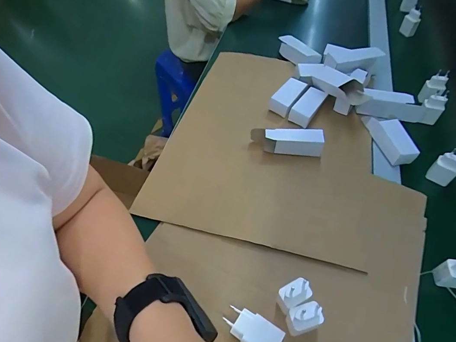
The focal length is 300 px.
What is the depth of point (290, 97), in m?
0.64
